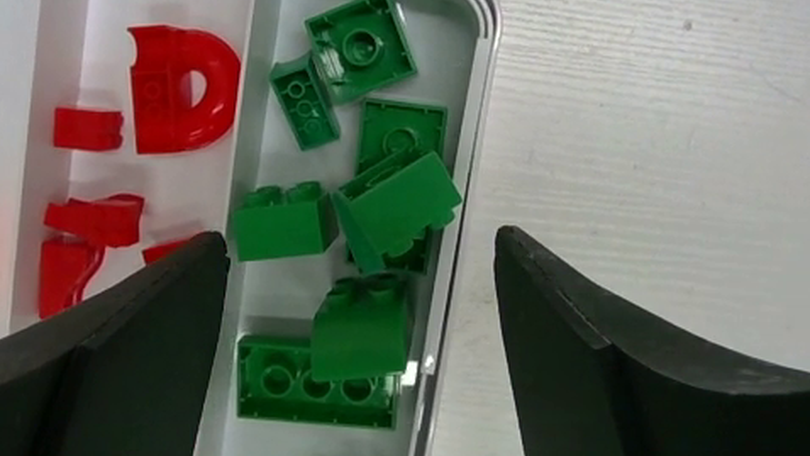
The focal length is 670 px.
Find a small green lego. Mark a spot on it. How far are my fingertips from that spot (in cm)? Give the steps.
Where the fingertips would meet: pixel (359, 244), depth ≈ 14.9 cm
Small green lego: pixel (363, 326), depth ≈ 23.0 cm
Forward = object depth - fingertip depth = 23.0 - 14.9 = 8.1 cm
Right of the fingertips ≈ -0.1 cm
Down from the fingertips ≈ 3.9 cm
Distance = √(forward² + right² + down²) = √(8.1² + (-0.1)² + 3.9²) = 9.0 cm
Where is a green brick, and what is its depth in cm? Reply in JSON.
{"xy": [275, 224], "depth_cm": 23.8}
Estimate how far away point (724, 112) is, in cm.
25.9
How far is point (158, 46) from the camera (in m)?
0.25
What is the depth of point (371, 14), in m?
0.24
